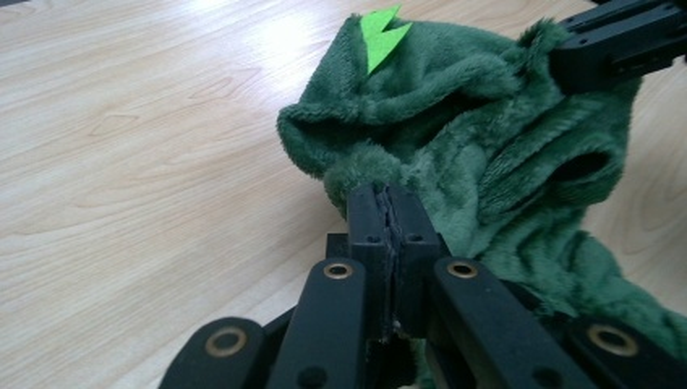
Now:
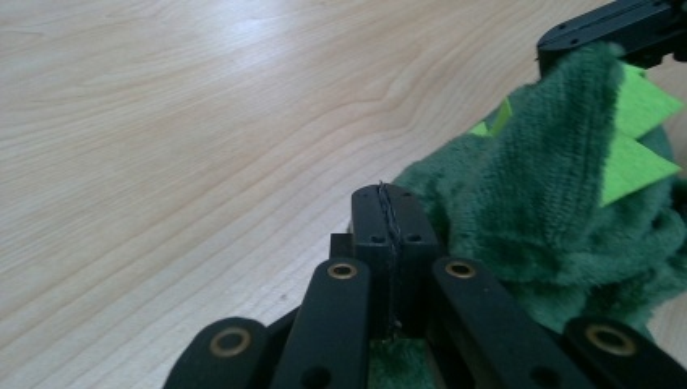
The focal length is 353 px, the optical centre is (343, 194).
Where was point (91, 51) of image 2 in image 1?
[176, 130]
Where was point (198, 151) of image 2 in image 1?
[268, 226]
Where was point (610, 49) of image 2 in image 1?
moved
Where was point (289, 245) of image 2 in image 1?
hidden
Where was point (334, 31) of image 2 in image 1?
hidden
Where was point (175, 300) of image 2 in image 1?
hidden
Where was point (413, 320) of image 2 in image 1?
on the gripper
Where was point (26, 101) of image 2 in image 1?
[125, 179]
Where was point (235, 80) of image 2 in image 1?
hidden
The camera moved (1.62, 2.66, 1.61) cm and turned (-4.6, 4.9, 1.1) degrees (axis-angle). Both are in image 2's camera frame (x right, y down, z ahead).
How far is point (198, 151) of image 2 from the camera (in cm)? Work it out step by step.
Same point in image 1: (268, 226)
Lens distortion: small
Without the rotation = (268, 226) rotated by (4.6, -4.9, -1.1) degrees = (237, 200)
Parallax in y = 200 - 151 = 49 px
Pixels from centre = 200 - 194 = 6 px
Depth = (focal length * move down - pixels from centre * move ahead) / parallax = (353 * 2.66 - 6 * 1.61) / 49 = (938.98 - 9.66) / 49 = 929.32 / 49 = 19.0 cm
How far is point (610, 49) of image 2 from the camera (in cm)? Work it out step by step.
Same point in image 1: it moved, so can't triangulate
Estimated depth ≈ 9.8 cm
